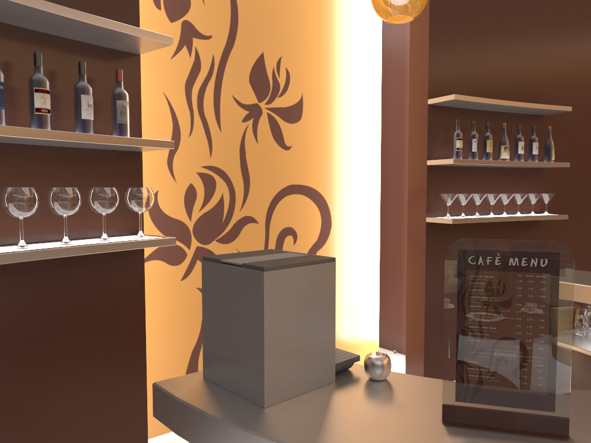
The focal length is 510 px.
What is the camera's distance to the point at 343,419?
3.82 feet

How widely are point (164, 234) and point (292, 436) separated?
7.94ft

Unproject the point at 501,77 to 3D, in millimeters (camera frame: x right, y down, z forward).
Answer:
(1653, -1162, 4112)

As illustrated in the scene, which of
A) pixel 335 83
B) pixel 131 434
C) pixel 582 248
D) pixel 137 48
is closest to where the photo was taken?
pixel 137 48

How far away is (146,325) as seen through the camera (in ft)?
10.8

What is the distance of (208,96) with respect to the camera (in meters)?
3.47

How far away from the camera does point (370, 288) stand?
4.59m

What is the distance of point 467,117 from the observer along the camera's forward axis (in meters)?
3.97

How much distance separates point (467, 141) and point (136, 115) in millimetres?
2634

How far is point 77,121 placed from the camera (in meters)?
2.01

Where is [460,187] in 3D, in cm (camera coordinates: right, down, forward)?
(128, -27, 398)

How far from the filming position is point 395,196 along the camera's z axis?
197 inches

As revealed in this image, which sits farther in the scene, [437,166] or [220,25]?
[437,166]

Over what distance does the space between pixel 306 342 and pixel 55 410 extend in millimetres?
1395

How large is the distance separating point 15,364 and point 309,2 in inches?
128

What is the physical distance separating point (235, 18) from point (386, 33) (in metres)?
1.98

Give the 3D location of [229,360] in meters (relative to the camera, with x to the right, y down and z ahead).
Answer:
(-0.17, 0.36, 1.32)

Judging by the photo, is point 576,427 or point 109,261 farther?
point 109,261

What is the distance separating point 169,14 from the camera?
327 cm

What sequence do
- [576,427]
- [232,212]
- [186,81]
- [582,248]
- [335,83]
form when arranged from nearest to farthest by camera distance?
[576,427], [186,81], [232,212], [335,83], [582,248]

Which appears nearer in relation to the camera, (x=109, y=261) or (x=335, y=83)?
(x=109, y=261)

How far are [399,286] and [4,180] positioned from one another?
151 inches

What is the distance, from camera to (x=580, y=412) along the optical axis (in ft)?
3.92
